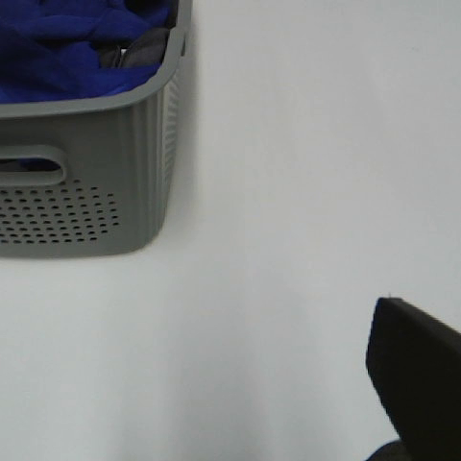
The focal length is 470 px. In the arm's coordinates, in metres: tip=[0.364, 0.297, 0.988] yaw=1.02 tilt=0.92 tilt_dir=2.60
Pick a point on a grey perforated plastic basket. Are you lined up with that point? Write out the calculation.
Grey perforated plastic basket: at (31, 212)
Going straight down, the gripper lands at: (175, 446)
Gap right in the picture ≈ -0.108 m
Gap up in the picture ≈ 0.146 m
Picture right, in the arm's axes = (cos(yaw), sin(yaw)) = (cos(1.02), sin(1.02)) = (0.523, 0.852)
Picture up, in the arm's axes = (-sin(yaw), cos(yaw)) = (-0.852, 0.523)
Move = gap right · picture right + gap up · picture up = -0.108 · (0.523, 0.852) + 0.146 · (-0.852, 0.523) = (-0.181, -0.016) m
Goal = tip + move = (0.364, 0.297) + (-0.181, -0.016) = (0.183, 0.281) m
Distance to move = √((-0.181)² + (-0.016)²) = 0.182 m
Lined up (within 0.02 m)? 0.182 ≥ 0.02, so no
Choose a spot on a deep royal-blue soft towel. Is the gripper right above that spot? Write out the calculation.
Deep royal-blue soft towel: at (21, 49)
Going straight down, the gripper lands at: (175, 446)
Gap right in the picture ≈ -0.132 m
Gap up in the picture ≈ 0.285 m
Picture right, in the arm's axes = (cos(yaw), sin(yaw)) = (cos(1.02), sin(1.02)) = (0.523, 0.852)
Picture up, in the arm's axes = (-sin(yaw), cos(yaw)) = (-0.852, 0.523)
Move = gap right · picture right + gap up · picture up = -0.132 · (0.523, 0.852) + 0.285 · (-0.852, 0.523) = (-0.312, 0.037) m
Goal = tip + move = (0.364, 0.297) + (-0.312, 0.037) = (0.052, 0.334) m
Distance to move = √((-0.312)² + 0.037²) = 0.314 m
Lined up (within 0.02 m)? 0.314 ≥ 0.02, so no
